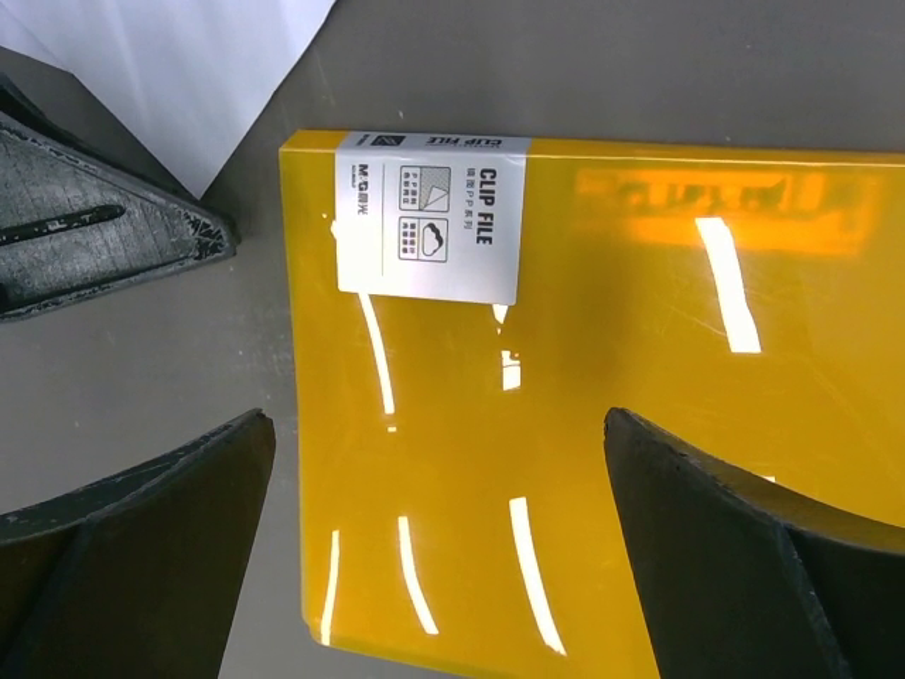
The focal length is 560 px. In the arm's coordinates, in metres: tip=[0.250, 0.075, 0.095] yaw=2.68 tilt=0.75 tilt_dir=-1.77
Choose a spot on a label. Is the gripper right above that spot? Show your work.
Label: at (429, 204)
Where the gripper would land: (483, 368)
Error right in the picture ≈ -0.020 m
Error up in the picture ≈ 0.062 m
Picture right, in the arm's axes = (cos(yaw), sin(yaw)) = (cos(2.68), sin(2.68)) = (-0.895, 0.445)
Picture up, in the arm's axes = (-sin(yaw), cos(yaw)) = (-0.445, -0.895)
Move = error right × picture right + error up × picture up = -0.020 × (-0.895, 0.445) + 0.062 × (-0.445, -0.895) = (-0.010, -0.064) m
Target = tip + move = (0.250, 0.075) + (-0.010, -0.064) = (0.240, 0.011) m
Length of the move = √((-0.010)² + (-0.064)²) = 0.065 m
Lined up (within 0.02 m)? 0.065 ≥ 0.02, so no
